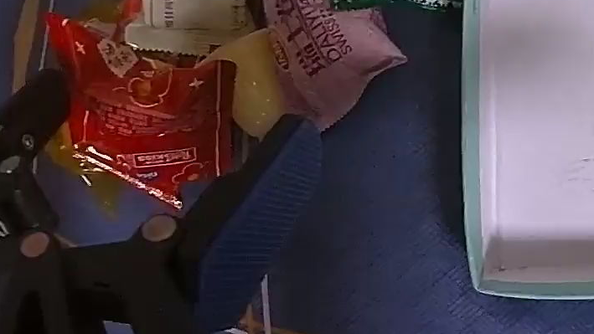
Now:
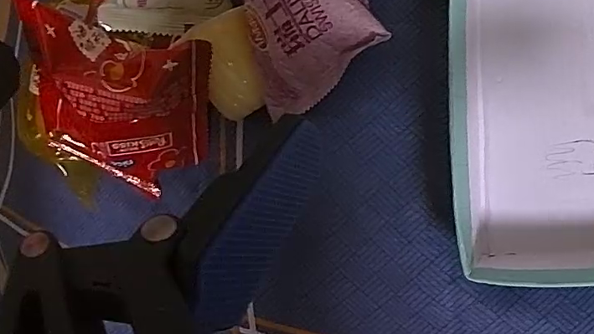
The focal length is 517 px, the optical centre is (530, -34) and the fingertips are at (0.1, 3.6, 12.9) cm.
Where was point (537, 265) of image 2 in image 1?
[545, 278]
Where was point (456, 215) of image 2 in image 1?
[466, 229]
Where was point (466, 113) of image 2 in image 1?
[478, 132]
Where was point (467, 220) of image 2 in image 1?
[477, 234]
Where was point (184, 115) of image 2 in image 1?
[208, 131]
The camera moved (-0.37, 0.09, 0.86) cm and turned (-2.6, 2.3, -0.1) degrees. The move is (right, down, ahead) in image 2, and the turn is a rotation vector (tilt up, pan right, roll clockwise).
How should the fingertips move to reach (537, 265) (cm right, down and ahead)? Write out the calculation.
In image 1: (545, 278)
Lens distortion: too large to triangulate
Depth by eye ≈ 15.2 cm
Right of the camera ≈ 0.2 cm
Down from the camera ≈ 10.0 cm
Offset = (right, down, depth) − fingertips = (0.2, 10.0, 15.2) − (0.1, 3.6, 12.9) = (0.1, 6.4, 2.3) cm
Would the fingertips close on that exact spot? no
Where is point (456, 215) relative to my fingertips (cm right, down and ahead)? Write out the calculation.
In image 1: (466, 229)
Lens distortion: too large to triangulate
Depth by eye ≈ 14.7 cm
Right of the camera ≈ -2.3 cm
Down from the camera ≈ 7.8 cm
Offset = (right, down, depth) − fingertips = (-2.3, 7.8, 14.7) − (0.1, 3.6, 12.9) = (-2.4, 4.2, 1.8) cm
Would the fingertips close on that exact spot? no
